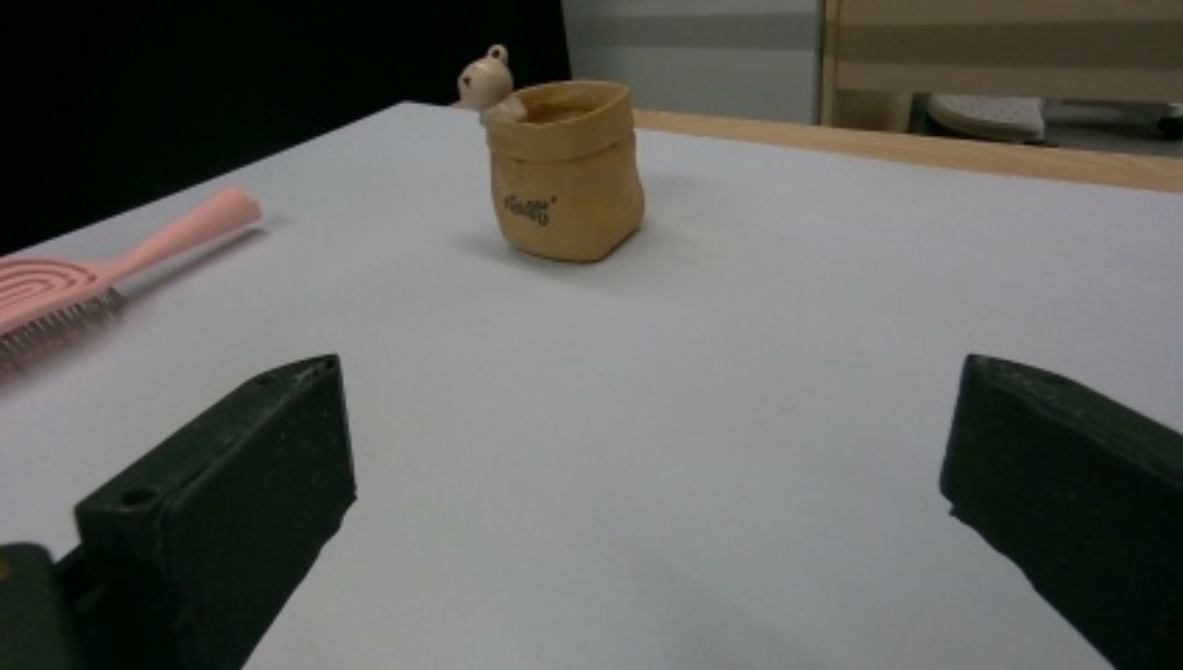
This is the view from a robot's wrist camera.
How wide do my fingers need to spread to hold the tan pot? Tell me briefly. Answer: roughly 7.6 cm
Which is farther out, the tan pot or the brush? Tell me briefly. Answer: My answer is the brush.
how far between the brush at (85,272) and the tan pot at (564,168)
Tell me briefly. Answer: My estimate is 30.5 cm.
